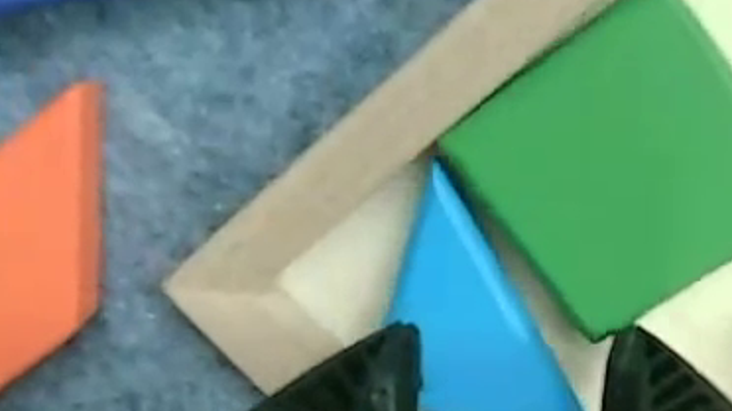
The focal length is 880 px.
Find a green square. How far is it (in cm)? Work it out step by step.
Location: (626, 158)
Edges: (547, 55), (701, 276)
Apparent size = √((701 - 547)² + (276 - 55)²) = 269 px
Real size ≈ 3.5 cm
Depth = focal length × real size / apparent size = 880 × 3.5 / 269 = 11.4 cm
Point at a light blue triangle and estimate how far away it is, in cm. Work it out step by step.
Location: (494, 374)
Edges: (423, 360), (522, 302)
Apparent size = √((522 - 423)² + (360 - 302)²) = 115 px
Real size ≈ 1.6 cm
Depth = focal length × real size / apparent size = 880 × 1.6 / 115 = 12.2 cm
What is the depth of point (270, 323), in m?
0.123
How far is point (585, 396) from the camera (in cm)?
13.1
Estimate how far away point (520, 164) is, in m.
0.113
